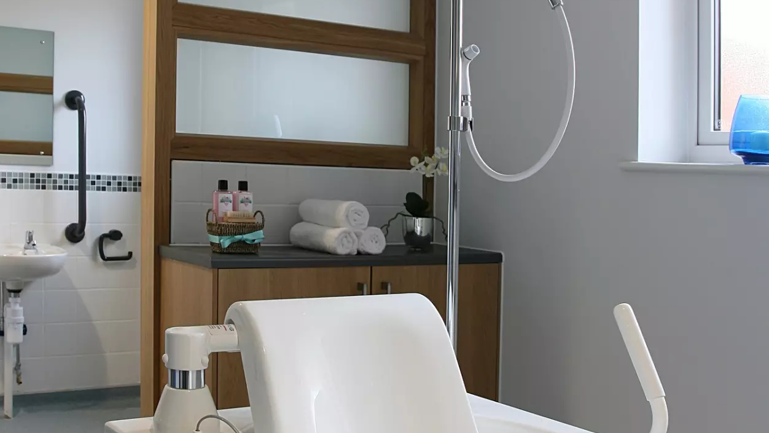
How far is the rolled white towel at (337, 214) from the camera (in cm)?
265.0
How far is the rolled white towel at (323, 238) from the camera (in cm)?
262.1
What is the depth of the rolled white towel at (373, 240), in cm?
262.9
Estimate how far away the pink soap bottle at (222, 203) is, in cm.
257.4
